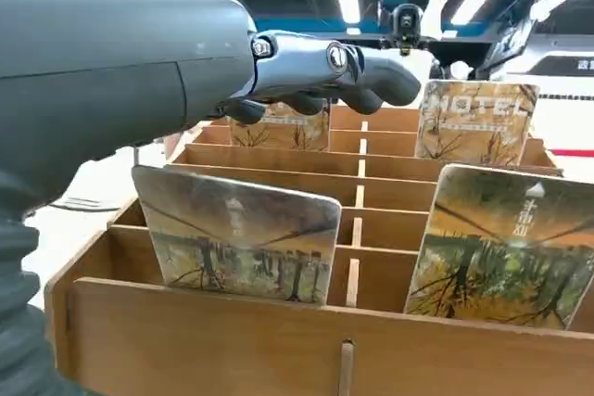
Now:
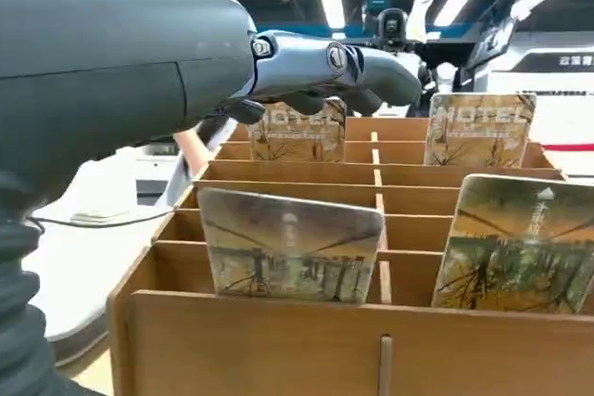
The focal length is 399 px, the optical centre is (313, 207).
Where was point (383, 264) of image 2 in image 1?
[353, 262]
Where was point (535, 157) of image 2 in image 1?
[535, 154]
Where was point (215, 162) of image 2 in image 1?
[191, 146]
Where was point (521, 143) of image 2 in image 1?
[520, 138]
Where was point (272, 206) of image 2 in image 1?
[215, 189]
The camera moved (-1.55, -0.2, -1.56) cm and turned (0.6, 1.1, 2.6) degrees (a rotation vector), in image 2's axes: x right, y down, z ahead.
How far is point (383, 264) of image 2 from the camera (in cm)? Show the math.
Match in image 1: (353, 262)
Lens distortion: small
Corrected for the turn = (353, 262) rotated by (-0.6, -1.1, -2.6) degrees = (348, 264)
Disparity in x = 348 - 383 = -35 px
Pixels from centre = 348 - 313 = 35 px
Depth = (focal length * move right - pixels from centre * move ahead) / disparity = (399 * (-1.55) - 35 * (-1.56)) / (-35) = (-618.45 - (-54.6)) / (-35) = -563.85 / (-35) = 16.1 cm
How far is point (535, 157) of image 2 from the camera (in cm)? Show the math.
Match in image 1: (535, 154)
Lens distortion: small
Corrected for the turn = (535, 154) rotated by (-0.6, -1.1, -2.6) degrees = (522, 149)
Disparity in x = 522 - 535 = -13 px
Pixels from centre = 522 - 313 = 209 px
Depth = (focal length * move right - pixels from centre * move ahead) / disparity = (399 * (-1.55) - 209 * (-1.56)) / (-13) = (-618.45 - (-326.04)) / (-13) = -292.41 / (-13) = 22.5 cm
